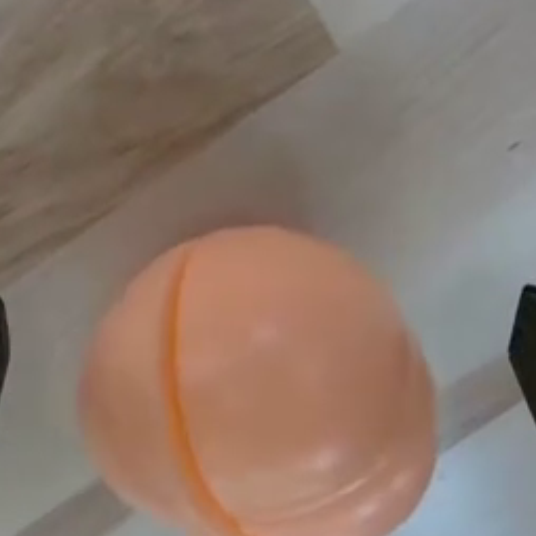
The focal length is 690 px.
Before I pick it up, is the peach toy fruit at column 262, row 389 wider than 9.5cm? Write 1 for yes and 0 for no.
0
